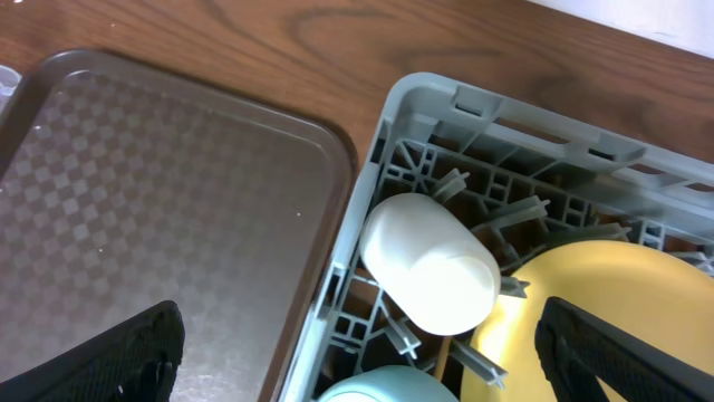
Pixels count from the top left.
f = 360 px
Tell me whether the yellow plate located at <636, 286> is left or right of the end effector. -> That's right.
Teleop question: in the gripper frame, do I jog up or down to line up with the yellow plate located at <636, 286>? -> Go down.
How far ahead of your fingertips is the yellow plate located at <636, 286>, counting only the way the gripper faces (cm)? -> 8.8 cm in the pointing direction.
